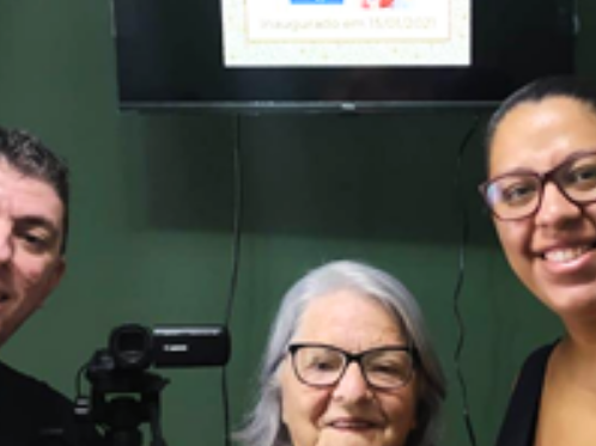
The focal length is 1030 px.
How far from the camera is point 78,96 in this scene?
218cm

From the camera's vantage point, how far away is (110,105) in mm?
2189

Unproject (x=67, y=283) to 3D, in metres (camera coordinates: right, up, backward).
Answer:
(-0.47, -0.13, -2.17)

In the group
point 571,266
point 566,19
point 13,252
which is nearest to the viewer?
point 571,266

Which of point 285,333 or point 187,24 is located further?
point 187,24

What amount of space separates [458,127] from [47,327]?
37.3 inches

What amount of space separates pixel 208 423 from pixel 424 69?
0.86 m

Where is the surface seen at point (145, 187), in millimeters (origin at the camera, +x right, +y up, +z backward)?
(-312, 73, -2188)

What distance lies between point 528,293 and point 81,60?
41.2 inches

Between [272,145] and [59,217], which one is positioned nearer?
[59,217]

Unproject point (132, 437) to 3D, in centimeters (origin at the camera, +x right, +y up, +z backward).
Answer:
(-22, -29, -143)

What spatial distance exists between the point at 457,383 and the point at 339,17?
0.80m

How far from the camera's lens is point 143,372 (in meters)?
1.43

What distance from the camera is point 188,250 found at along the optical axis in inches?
86.0

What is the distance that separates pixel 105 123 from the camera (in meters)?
2.19

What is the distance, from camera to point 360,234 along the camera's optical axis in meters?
2.18

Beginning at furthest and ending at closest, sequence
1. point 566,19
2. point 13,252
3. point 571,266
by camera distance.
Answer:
point 566,19 > point 13,252 > point 571,266

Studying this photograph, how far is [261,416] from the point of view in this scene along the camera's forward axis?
1.41m

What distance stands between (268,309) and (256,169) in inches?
11.6

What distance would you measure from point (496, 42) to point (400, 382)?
0.87m

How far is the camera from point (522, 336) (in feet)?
7.09

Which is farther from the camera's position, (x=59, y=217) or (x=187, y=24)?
(x=187, y=24)

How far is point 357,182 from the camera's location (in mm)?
2185
